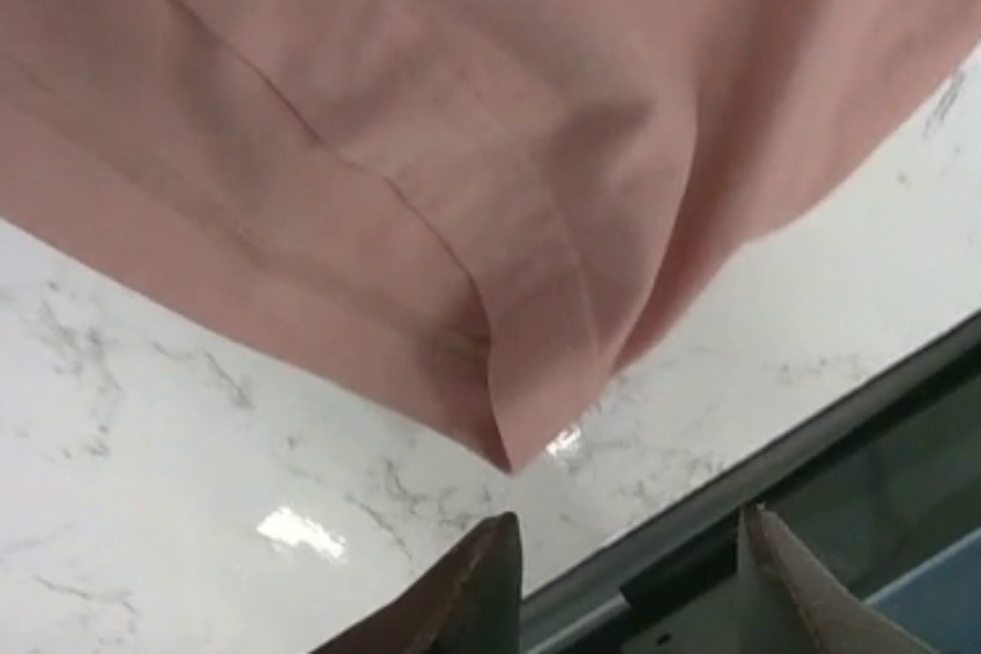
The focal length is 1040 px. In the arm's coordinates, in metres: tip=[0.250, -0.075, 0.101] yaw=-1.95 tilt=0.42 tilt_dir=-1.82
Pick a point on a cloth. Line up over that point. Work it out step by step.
Cloth: pixel (417, 72)
Going straight down, the gripper lands at: (440, 184)
Offset right in the image ~ -0.002 m
Offset up in the image ~ 0.029 m
Image right, in the arm's axes = (cos(yaw), sin(yaw)) = (cos(-1.95), sin(-1.95)) = (-0.370, -0.929)
Image up, in the arm's axes = (-sin(yaw), cos(yaw)) = (0.929, -0.370)
Move = offset right * image right + offset up * image up = -0.002 * (-0.370, -0.929) + 0.029 * (0.929, -0.370) = (0.028, -0.009) m
New position = tip + move = (0.250, -0.075) + (0.028, -0.009) = (0.278, -0.084) m
Distance to move = sqrt(0.028**2 + (-0.009)**2) = 0.029 m
Already lined up (within 0.02 m)? 0.029 >= 0.02, so no
